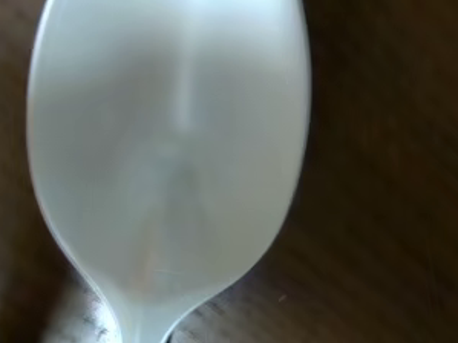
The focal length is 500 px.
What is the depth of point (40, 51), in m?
0.067
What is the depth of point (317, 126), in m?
0.078
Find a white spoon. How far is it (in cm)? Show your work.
Pixel: (170, 81)
Edge pixels: (40, 202), (288, 202)
Apparent span = 288 - 40 = 248 px
True span ~ 3.8 cm
Distance from the camera = focal length * true span / apparent span = 500 * 3.8 / 248 = 7.7 cm
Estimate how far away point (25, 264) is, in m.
0.088
